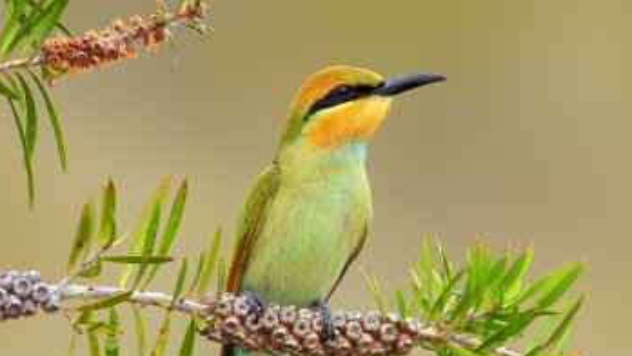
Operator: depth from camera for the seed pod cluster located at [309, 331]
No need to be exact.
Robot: 22 in
